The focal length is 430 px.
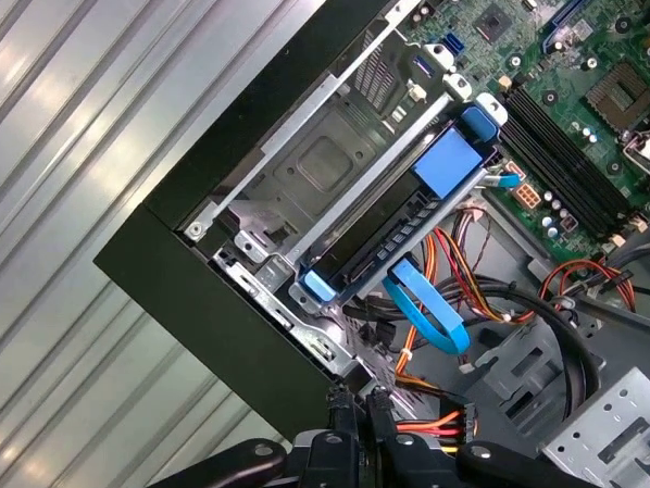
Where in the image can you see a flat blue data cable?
(428, 309)

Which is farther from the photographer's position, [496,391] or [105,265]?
[496,391]

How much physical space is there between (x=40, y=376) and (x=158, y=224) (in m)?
0.29

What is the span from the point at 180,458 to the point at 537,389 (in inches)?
12.70

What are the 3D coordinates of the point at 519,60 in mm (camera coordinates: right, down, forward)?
(150, -142, 331)

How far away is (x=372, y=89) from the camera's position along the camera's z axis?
30.2cm

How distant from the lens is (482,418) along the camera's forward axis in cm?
32.2

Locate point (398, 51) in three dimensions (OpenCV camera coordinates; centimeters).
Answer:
(3.6, -9.5, 21.3)

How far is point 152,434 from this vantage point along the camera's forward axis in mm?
386

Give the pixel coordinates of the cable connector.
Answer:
[455, 423]

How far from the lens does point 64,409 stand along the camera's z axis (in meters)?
0.38

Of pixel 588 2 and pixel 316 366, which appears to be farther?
pixel 588 2

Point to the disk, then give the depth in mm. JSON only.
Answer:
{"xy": [400, 237], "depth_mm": 214}

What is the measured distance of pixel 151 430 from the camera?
386mm

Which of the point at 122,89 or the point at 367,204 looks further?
the point at 122,89

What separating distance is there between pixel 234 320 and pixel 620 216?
316 mm

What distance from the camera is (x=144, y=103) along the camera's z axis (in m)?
0.36

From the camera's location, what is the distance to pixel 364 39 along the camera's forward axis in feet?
0.61

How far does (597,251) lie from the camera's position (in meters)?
0.35

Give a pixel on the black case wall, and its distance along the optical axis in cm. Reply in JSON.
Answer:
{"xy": [227, 309], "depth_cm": 19.3}
